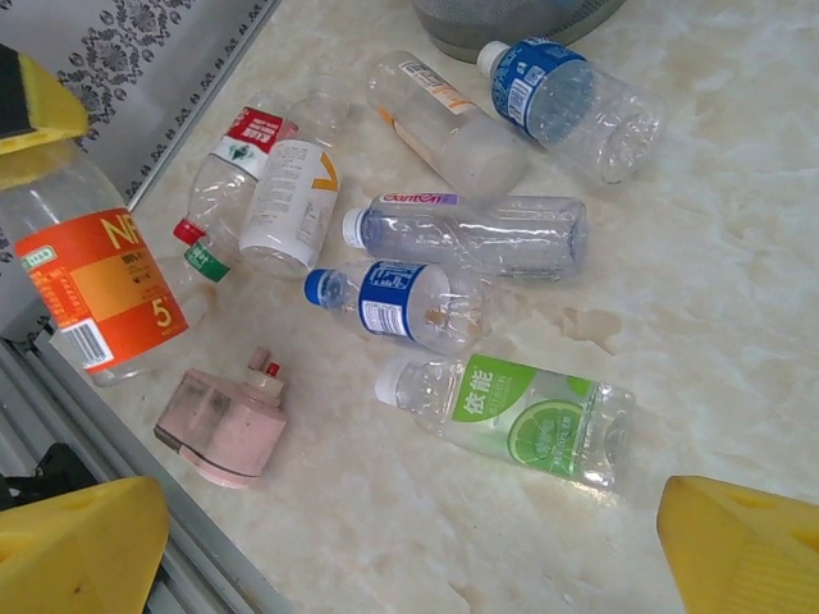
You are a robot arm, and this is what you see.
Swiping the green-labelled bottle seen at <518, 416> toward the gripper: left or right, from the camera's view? left
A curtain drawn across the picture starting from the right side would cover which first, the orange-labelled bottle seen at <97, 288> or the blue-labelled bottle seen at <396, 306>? the blue-labelled bottle
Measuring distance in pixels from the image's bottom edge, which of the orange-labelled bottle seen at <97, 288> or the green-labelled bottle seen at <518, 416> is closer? the green-labelled bottle
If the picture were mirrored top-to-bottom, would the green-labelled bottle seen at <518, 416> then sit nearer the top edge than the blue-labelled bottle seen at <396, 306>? yes
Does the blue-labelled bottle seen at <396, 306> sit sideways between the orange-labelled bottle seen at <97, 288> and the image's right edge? yes
